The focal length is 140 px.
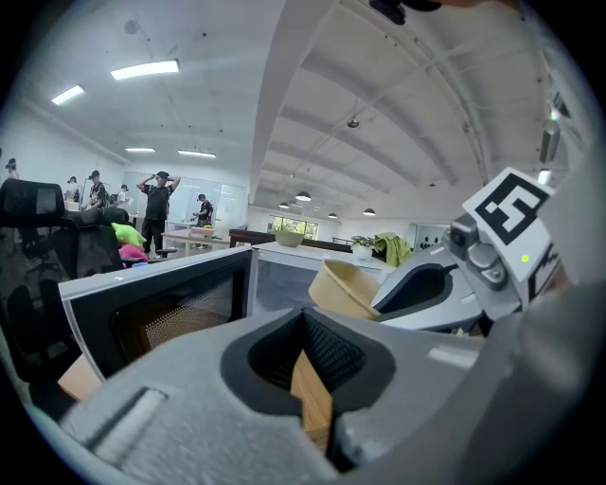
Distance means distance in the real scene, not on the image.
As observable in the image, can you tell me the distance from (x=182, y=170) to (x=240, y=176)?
2081 mm

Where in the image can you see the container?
(346, 284)

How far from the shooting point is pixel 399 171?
4.05 metres

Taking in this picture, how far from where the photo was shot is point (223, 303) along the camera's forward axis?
0.898 ft

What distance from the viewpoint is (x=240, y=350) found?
0.155 ft

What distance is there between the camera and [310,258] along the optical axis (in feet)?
1.14

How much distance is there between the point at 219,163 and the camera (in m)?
4.31

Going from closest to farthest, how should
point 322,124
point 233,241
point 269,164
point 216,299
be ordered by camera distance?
point 216,299 → point 233,241 → point 322,124 → point 269,164

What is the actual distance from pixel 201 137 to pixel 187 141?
1.660 ft

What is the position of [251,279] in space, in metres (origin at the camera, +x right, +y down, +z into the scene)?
(-0.137, 0.111, 0.369)

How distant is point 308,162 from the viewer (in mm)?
4472

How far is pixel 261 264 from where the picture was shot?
1.286 ft

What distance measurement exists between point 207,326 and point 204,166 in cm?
581.7

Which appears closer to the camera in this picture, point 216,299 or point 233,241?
point 216,299

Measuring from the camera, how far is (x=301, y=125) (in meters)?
2.94

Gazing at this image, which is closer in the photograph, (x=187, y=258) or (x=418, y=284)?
(x=418, y=284)

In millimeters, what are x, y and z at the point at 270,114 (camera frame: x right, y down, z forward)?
(-307, -1226, 1117)

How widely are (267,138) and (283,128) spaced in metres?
2.16
